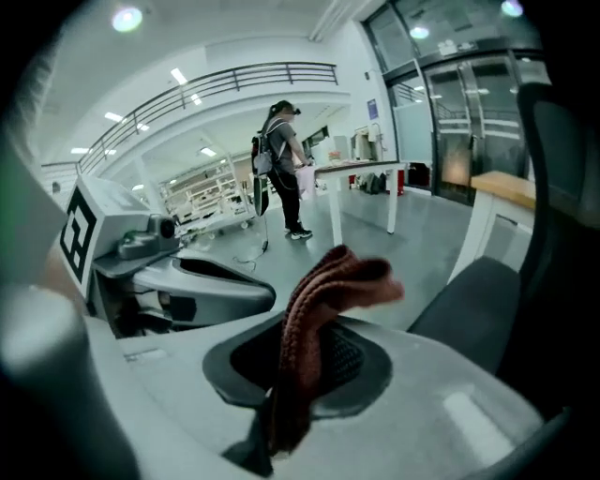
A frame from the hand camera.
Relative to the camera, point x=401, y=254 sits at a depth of 1.1 metres.
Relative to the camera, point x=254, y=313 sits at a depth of 0.1 metres.
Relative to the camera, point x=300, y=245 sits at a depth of 1.6 metres.
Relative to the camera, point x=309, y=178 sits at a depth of 1.1 metres.
